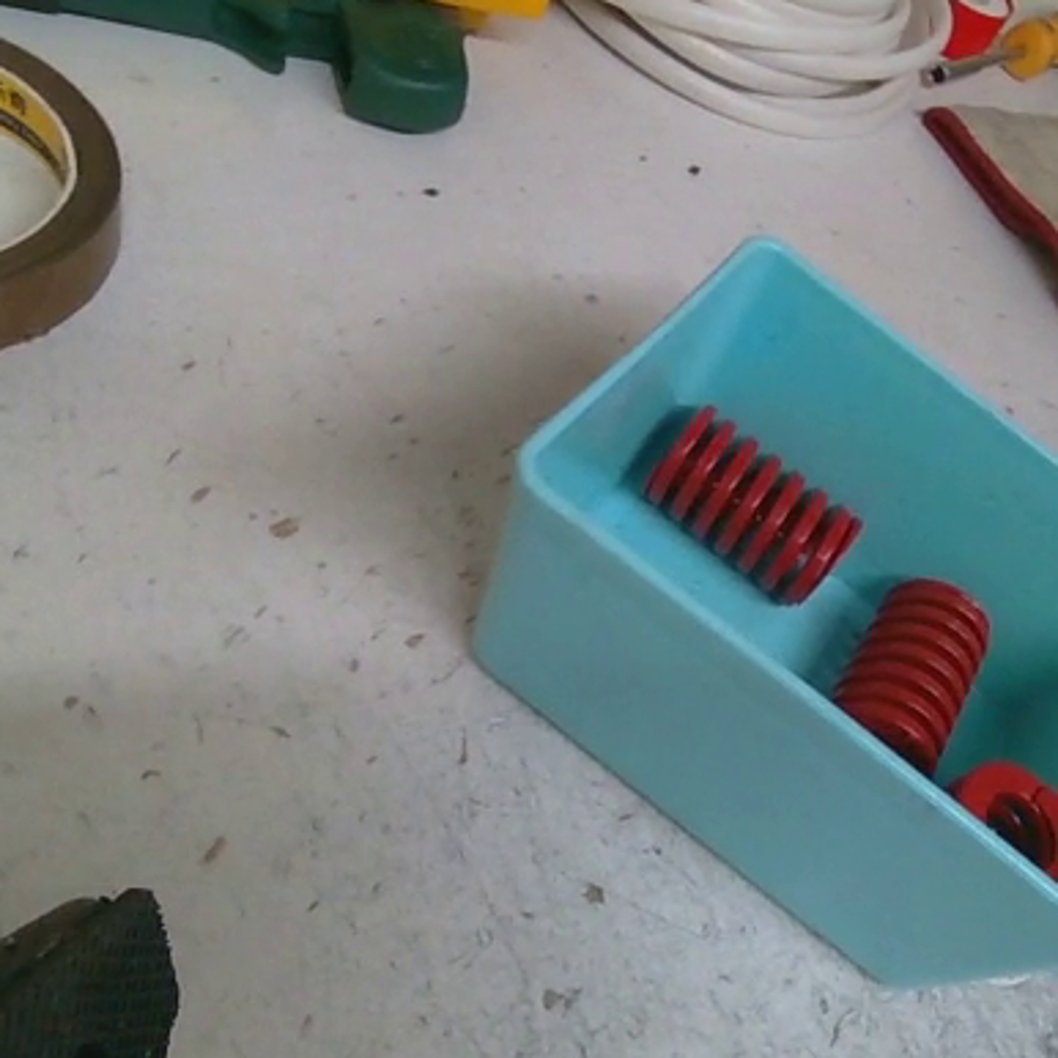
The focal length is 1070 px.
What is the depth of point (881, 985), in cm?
24.3
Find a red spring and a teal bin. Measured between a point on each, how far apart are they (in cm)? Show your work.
Red spring: pixel (733, 494), depth ≈ 27.3 cm
Teal bin: pixel (697, 683), depth ≈ 20.1 cm
Difference across the image ≈ 4.4 cm
Depth difference = 27.3 - 20.1 = 7.2 cm
Distance = sqrt(difference across the image^2 + depth difference^2) = sqrt(4.4^2 + 7.2^2) = 8.4 cm
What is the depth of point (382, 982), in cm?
20.6
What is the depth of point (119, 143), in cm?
29.0
